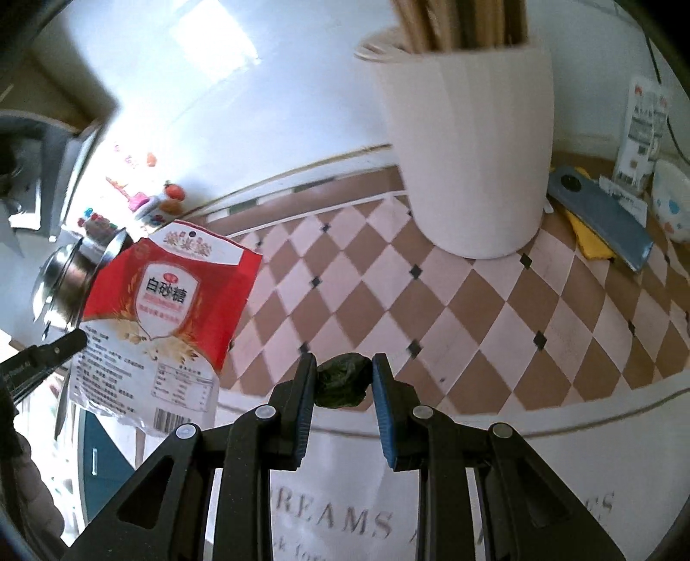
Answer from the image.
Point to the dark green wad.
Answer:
(343,380)
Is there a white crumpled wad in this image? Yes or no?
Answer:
no
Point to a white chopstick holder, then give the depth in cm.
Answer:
(469,146), 14cm
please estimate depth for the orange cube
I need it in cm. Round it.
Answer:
not in the image
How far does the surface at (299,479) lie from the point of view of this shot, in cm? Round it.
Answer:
about 21cm
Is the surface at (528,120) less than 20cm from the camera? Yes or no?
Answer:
yes
